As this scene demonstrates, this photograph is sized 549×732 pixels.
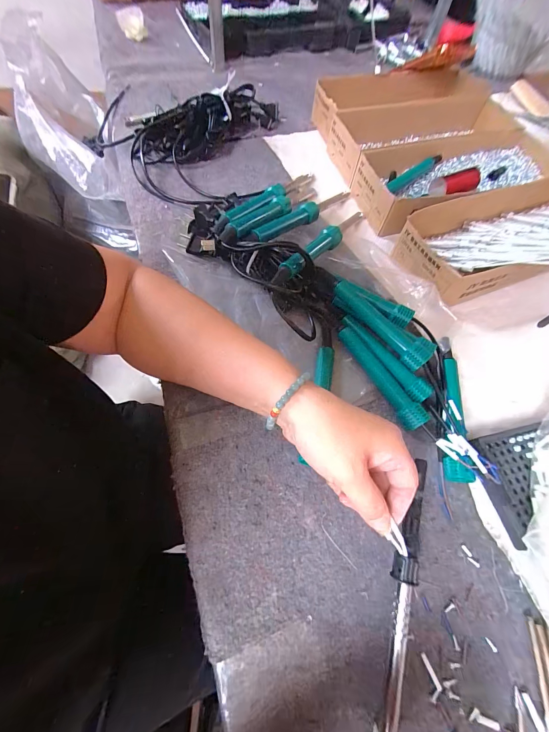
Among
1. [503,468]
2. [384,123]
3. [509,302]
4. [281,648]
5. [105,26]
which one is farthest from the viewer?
[105,26]

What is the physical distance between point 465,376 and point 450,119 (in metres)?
0.494

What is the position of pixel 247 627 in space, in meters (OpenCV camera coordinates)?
(-0.020, 0.189, 0.217)

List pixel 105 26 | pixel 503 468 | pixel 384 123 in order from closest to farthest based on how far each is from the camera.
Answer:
pixel 503 468 < pixel 384 123 < pixel 105 26

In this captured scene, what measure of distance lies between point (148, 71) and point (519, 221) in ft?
2.302

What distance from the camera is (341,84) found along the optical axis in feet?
1.701

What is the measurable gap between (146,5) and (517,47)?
34.02 inches

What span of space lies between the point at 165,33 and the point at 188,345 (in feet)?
3.005

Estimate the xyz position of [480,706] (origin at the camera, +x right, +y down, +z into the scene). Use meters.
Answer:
(0.140, 0.232, 0.204)

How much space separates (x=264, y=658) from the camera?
210 mm

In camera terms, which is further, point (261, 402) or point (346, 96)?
point (346, 96)

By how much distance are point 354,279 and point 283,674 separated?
35.8 centimetres

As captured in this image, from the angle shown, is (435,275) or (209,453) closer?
(209,453)

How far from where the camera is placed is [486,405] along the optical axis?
12.13 inches

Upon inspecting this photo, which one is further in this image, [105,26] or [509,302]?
[105,26]

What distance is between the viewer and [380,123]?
0.508 meters

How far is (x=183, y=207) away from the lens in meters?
0.418

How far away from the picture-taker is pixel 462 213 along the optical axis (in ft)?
1.288

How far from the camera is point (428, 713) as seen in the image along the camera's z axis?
7.96 inches

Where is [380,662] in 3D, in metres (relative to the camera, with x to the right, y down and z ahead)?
(0.075, 0.210, 0.213)

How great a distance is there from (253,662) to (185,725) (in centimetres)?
48.6

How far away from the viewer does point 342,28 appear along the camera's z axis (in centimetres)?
62.0

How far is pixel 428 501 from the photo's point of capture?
0.865 feet
